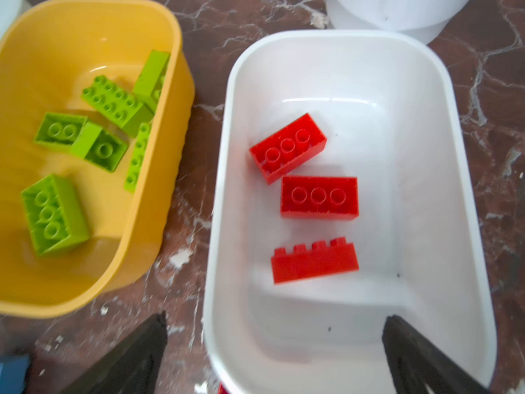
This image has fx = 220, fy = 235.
**Question:** down or up in the image to keep the gripper away from the yellow tub at [15, 68]?
**Answer:** Down.

**Question:** Which side is the white tub at [408, 154] on compared to the yellow tub at [15, 68] in the image, right or left?
**Answer:** Right.

**Question:** moving the gripper 8 cm forward: do the fingertips end up short of the yellow tub at [15, 68]? Write 1 for yes and 0 for no.
**Answer:** 1

**Question:** Which way does the white tub at [408, 154] have to go in the picture to reach the yellow tub at [15, 68]? Up or down?
**Answer:** Up.

**Question:** Assess: does a 17 cm forward motion of the gripper take the fingertips past the white tub at [408, 154]? Write 1 for yes and 0 for no.
**Answer:** 1

